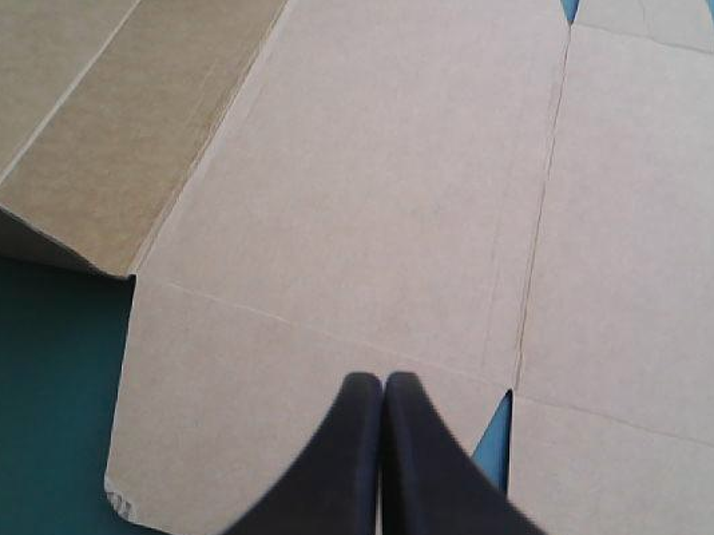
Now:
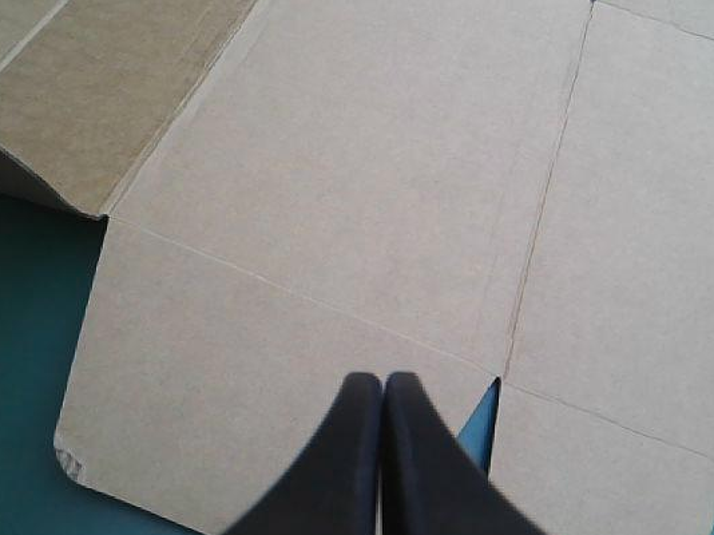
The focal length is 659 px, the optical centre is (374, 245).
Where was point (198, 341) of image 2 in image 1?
[227, 382]
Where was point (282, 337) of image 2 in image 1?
[304, 371]
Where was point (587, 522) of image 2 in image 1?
[606, 520]
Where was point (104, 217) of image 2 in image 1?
[132, 276]
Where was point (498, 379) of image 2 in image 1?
[509, 391]
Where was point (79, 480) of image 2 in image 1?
[130, 519]
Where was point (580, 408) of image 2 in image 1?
[591, 412]
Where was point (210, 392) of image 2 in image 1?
[242, 428]
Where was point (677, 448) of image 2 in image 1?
[687, 442]
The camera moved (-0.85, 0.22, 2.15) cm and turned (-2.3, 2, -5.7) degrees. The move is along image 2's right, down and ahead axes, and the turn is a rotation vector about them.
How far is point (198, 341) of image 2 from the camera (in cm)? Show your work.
In image 1: (227, 382)
Lens distortion: small
With the camera's turn undone = (227, 382) rotated by (2.3, -2, 5.7) degrees = (192, 339)
Parallax in x = 192 - 198 = -6 px, too small to triangulate
Depth by eye ~ 27.4 cm
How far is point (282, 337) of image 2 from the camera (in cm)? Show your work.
In image 1: (304, 371)
Lens distortion: small
With the camera's turn undone = (304, 371) rotated by (2.3, -2, 5.7) degrees = (270, 336)
Parallax in x = 270 - 282 = -12 px
Pixels from centre = 270 - 374 = -104 px
Depth = (focal length * move right - pixels from centre * move ahead) / parallax = (659 * (-0.85) - (-104) * 2.15) / (-12) = (-560.15 - (-223.6)) / (-12) = -336.55 / (-12) = 28.0 cm
